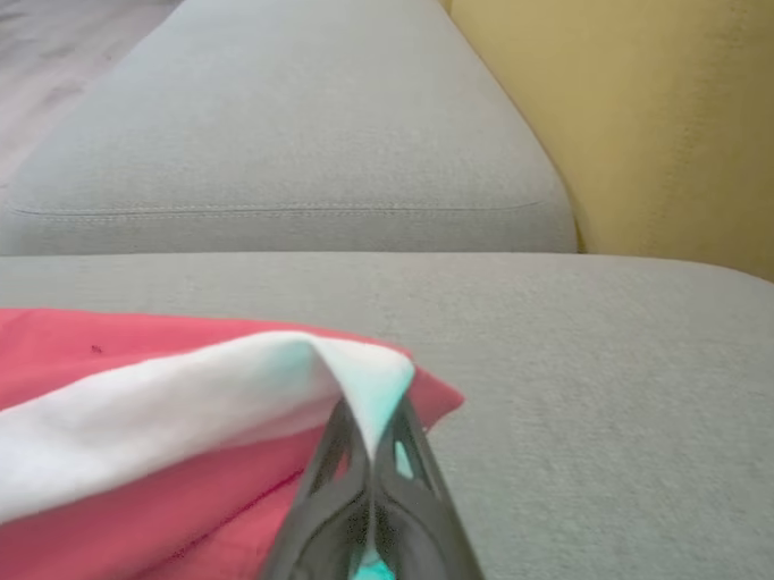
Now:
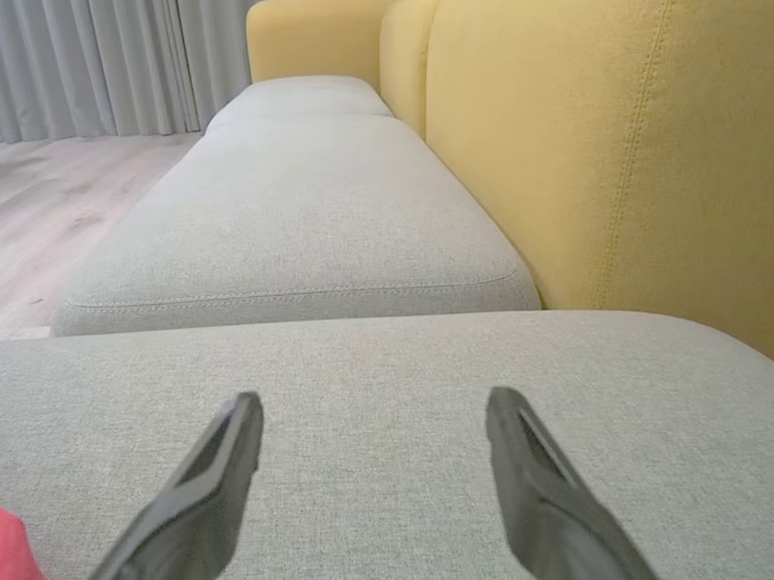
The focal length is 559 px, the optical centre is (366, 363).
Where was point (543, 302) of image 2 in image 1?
[579, 235]
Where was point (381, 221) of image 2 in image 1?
[393, 120]
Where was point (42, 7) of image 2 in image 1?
out of view
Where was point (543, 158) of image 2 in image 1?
[599, 49]
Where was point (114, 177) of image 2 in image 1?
[96, 40]
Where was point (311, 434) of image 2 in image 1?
hidden
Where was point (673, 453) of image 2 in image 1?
[763, 497]
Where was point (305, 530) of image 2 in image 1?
out of view
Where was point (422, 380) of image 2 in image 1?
[435, 362]
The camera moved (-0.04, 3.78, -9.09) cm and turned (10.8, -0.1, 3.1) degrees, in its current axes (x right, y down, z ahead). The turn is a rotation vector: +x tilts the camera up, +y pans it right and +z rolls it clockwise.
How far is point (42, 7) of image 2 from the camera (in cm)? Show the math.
Same point in image 1: out of view, so can't triangulate
Depth ≈ 312.9 cm
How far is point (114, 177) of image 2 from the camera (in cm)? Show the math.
Same point in image 1: (96, 40)
Lens distortion: small
Without the rotation = (96, 40) rotated by (-10.8, 0.1, -3.1) degrees = (106, 182)
Shift in x = 106 - 114 = -8 px, too small to triangulate
Depth ≈ 252.4 cm
